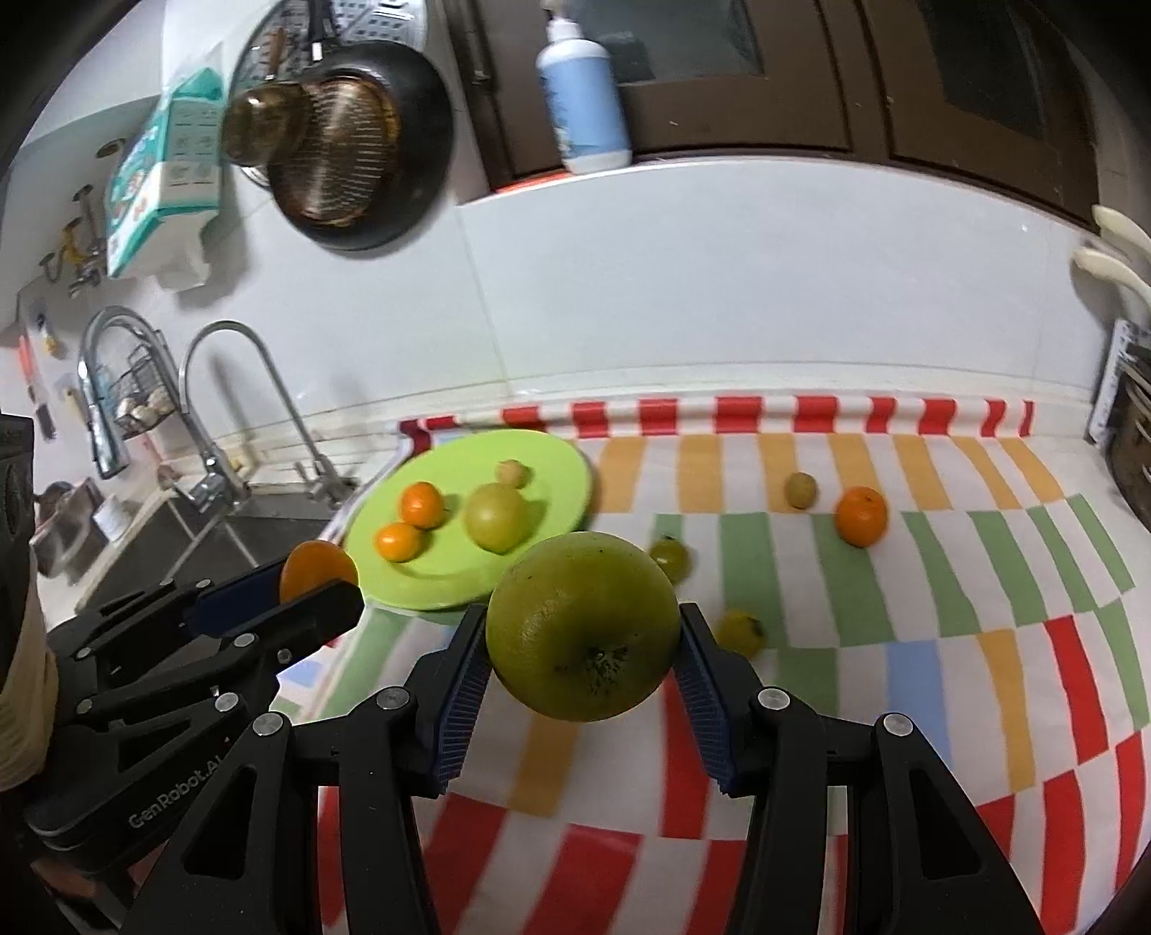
Teleop here, how wide is the big green citrus fruit at (583, 626) so I can set the jaws (inches)? Use a full sentence.
Width-wise, the big green citrus fruit at (583, 626) comes in at 1.8 inches.
nearer the camera? the plate at (569, 468) or the tan fruit at (801, 490)
Use a full sentence.
Of the tan fruit at (801, 490) and the plate at (569, 468), the one nearer the lens is the tan fruit.
